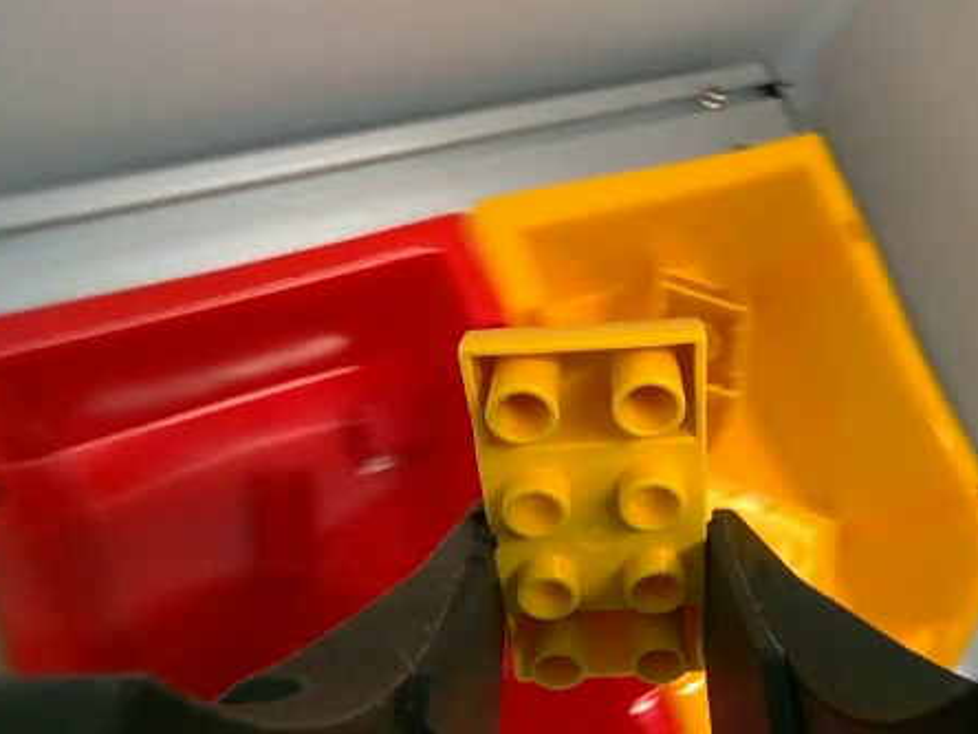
Operator: Identify whichever of the red bin at (166,472) and the yellow lego at (589,490) lies farther from the camera.
Robot: The red bin
Operator: Work out how far the yellow-orange bin at (835,362) is from the camera's viewpoint. I need it in millimetres.
Robot: ~275 mm
Operator: Looking at the picture, what's the actual width of the yellow lego at (589,490) (millimetres)?
Robot: ~31 mm
